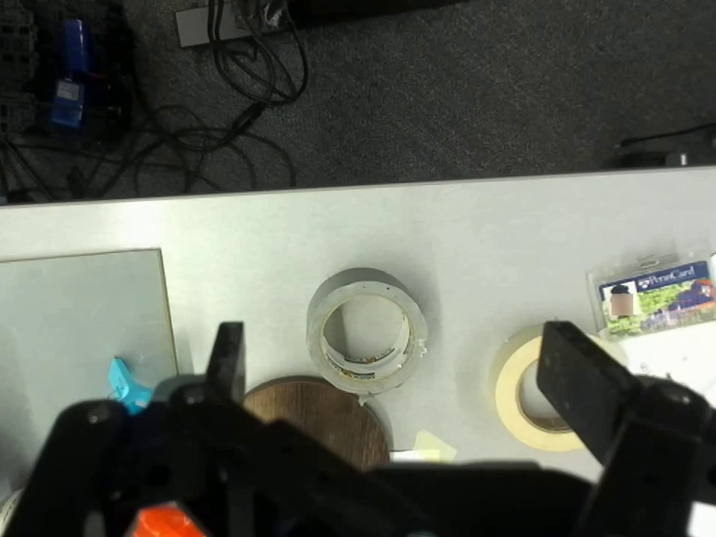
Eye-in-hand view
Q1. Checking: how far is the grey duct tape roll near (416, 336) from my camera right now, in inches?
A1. 18.5 inches

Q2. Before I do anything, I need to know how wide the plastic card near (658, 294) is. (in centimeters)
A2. 5.6 centimeters

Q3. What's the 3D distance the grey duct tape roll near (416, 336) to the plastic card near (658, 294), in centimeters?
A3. 22.3 centimeters

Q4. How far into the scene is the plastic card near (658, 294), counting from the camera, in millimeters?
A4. 486 millimeters

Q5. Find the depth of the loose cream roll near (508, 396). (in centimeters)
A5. 50.2 centimeters

